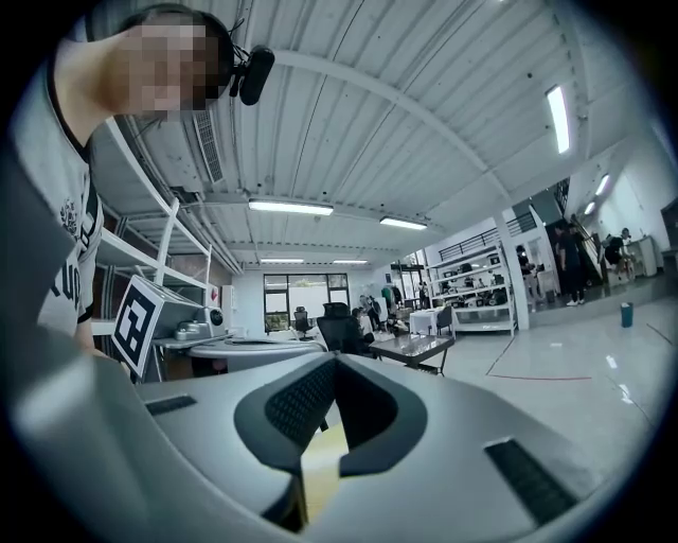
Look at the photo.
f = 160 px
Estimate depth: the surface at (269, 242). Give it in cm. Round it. about 367 centimetres
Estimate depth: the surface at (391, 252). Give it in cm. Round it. about 472 centimetres
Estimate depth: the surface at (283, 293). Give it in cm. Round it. about 436 centimetres
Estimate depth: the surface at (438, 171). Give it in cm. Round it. about 193 centimetres
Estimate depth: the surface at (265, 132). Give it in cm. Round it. about 123 centimetres
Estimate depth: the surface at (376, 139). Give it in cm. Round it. about 148 centimetres
